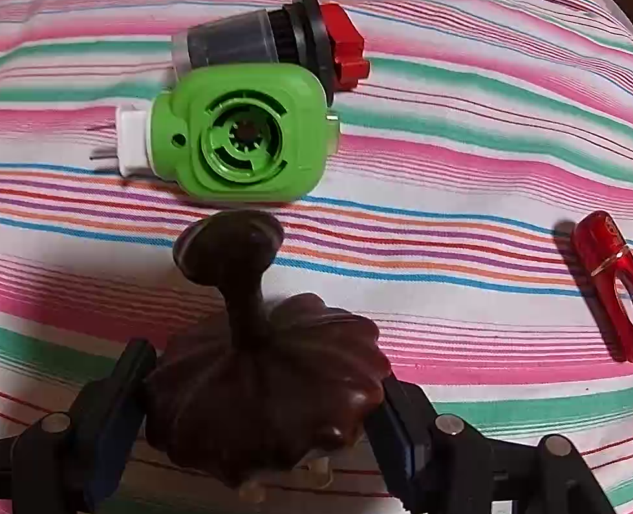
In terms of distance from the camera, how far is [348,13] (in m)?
0.22

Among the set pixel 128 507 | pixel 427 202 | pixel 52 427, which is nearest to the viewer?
pixel 52 427

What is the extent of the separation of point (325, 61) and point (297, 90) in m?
0.03

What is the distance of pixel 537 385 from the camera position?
0.449 ft

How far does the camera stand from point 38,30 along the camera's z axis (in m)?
0.20

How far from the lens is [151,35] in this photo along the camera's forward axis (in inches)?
7.85

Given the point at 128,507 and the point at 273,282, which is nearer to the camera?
the point at 128,507

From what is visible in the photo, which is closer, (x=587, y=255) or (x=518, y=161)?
(x=587, y=255)

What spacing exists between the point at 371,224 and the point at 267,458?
105mm

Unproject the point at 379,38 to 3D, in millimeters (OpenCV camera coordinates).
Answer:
(43, -132, 215)

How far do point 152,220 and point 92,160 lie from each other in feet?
0.15

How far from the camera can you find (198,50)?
0.462ft

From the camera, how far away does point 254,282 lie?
0.282ft

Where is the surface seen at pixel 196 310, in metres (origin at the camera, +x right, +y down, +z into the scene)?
(-0.042, 0.019, 0.134)

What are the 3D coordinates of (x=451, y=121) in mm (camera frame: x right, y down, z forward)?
(73, -69, 192)

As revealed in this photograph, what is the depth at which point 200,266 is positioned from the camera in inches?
3.31

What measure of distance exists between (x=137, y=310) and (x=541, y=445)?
5.18 inches

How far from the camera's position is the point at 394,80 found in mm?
201

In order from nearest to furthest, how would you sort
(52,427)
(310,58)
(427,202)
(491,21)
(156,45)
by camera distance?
1. (52,427)
2. (310,58)
3. (427,202)
4. (156,45)
5. (491,21)

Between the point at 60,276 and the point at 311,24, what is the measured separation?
0.461 feet

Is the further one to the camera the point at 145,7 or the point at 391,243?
the point at 145,7

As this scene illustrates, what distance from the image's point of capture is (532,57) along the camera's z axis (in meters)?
0.23

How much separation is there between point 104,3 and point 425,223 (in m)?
0.27
